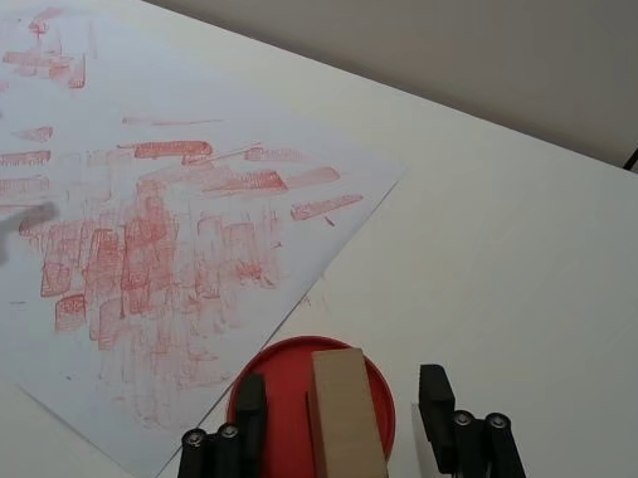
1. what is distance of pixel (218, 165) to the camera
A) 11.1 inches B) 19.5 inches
A) 11.1 inches
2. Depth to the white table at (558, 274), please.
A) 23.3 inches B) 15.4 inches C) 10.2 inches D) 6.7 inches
C) 10.2 inches
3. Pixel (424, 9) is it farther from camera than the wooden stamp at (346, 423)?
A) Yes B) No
A) Yes
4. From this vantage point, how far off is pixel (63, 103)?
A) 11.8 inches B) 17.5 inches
A) 11.8 inches
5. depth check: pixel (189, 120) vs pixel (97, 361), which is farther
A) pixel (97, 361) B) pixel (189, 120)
B) pixel (189, 120)
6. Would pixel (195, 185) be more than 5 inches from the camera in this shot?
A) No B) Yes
B) Yes
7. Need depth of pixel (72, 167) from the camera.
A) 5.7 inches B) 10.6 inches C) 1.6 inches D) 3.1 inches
B) 10.6 inches
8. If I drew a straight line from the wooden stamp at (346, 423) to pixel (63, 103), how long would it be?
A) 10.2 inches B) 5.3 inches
A) 10.2 inches
